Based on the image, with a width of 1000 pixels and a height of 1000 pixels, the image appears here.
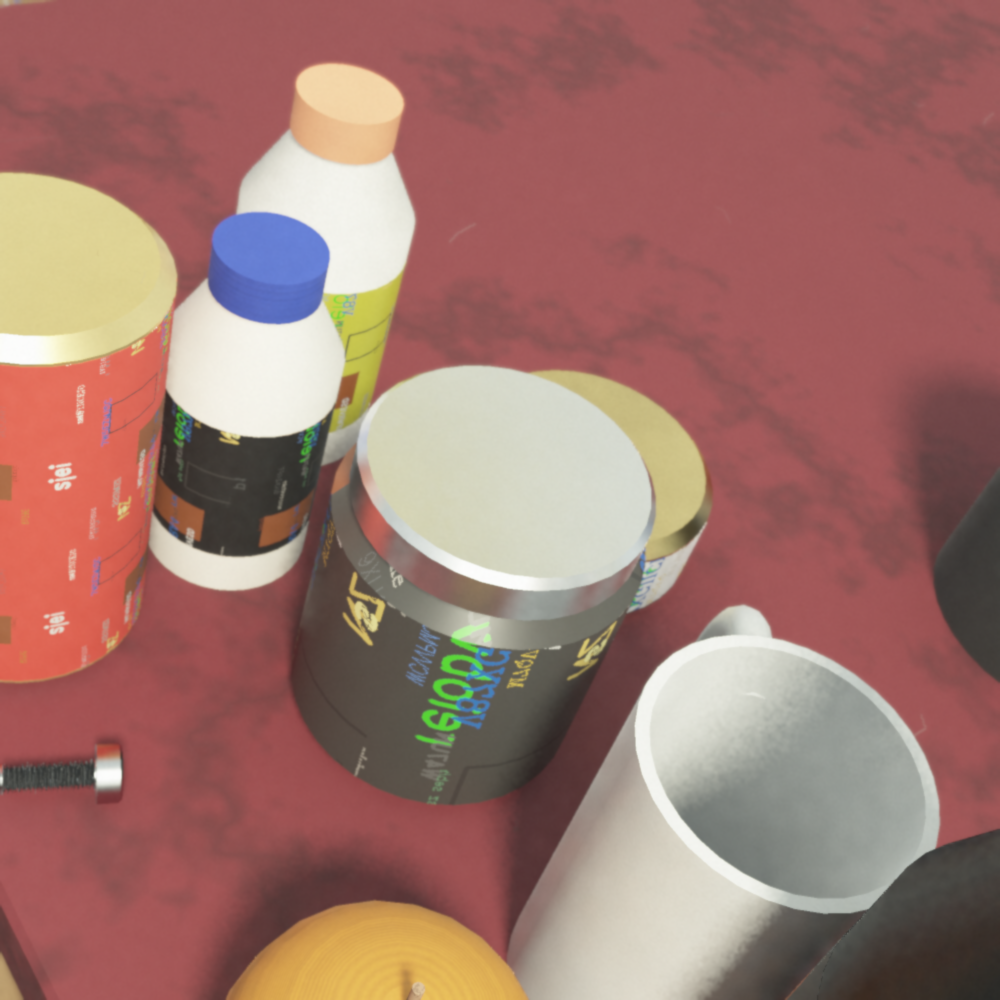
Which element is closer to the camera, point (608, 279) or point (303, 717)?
point (303, 717)

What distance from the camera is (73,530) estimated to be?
1.093 feet

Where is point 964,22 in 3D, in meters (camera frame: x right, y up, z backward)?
(0.286, 0.294, -0.856)

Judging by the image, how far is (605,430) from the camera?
35.7 centimetres

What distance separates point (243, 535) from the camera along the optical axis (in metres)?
0.396

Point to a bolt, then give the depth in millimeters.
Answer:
[71,775], 348 millimeters

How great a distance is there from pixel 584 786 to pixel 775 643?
10.8cm

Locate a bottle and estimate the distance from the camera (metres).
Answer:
[247,406], 0.360 metres

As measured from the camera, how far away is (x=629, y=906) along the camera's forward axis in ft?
0.943

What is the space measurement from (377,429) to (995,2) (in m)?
0.722

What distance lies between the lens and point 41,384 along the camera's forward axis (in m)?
0.295

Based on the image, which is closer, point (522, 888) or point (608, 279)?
point (522, 888)

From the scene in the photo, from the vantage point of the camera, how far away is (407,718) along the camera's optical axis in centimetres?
34.8

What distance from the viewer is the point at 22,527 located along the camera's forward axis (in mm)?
326

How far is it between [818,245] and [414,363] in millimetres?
227

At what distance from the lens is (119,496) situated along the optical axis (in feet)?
1.106

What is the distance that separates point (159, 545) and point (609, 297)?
23.2cm

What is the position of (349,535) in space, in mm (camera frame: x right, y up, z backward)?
(-36, -9, -334)

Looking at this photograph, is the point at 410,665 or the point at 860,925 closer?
the point at 860,925
